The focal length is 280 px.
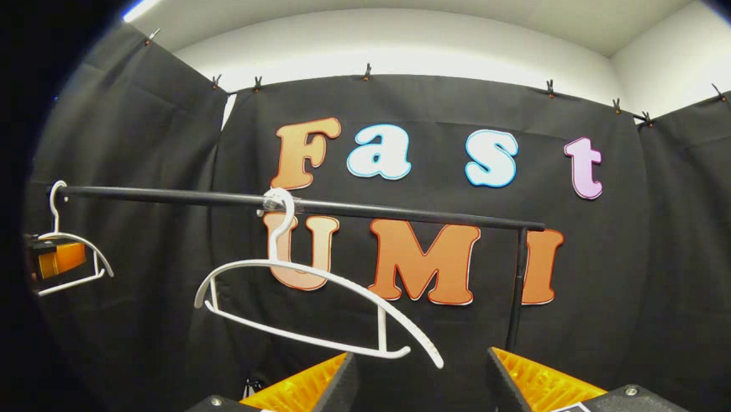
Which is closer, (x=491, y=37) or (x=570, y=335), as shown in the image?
(x=570, y=335)

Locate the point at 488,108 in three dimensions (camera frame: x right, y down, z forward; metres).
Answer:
(0.467, -0.459, 0.922)

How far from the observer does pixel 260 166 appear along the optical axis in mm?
1124

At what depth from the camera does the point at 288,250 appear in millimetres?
994

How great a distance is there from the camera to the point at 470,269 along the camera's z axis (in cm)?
81.5

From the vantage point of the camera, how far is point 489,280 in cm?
79.1

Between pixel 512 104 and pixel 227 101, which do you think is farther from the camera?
pixel 227 101

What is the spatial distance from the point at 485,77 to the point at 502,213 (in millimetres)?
708

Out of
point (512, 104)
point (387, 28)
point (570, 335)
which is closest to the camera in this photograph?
point (570, 335)

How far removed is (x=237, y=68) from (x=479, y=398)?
233.8 cm

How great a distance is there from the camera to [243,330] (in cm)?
105.3

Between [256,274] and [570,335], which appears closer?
[570,335]

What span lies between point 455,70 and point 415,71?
0.599 feet

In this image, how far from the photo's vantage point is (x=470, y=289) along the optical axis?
80.1 centimetres

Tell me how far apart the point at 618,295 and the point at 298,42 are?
220.1cm

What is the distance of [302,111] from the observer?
113.5cm

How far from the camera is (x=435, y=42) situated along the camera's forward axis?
42.99 inches

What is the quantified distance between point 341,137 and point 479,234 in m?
0.675

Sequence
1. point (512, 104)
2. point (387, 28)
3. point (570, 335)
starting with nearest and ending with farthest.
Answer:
point (570, 335)
point (512, 104)
point (387, 28)

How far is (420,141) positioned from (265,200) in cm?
75.3

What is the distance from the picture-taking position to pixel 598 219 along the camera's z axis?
720 mm

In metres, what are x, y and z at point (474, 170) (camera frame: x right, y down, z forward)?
(0.379, -0.150, 0.885)

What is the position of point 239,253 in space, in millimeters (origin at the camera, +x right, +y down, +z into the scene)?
(-565, 218, 1069)
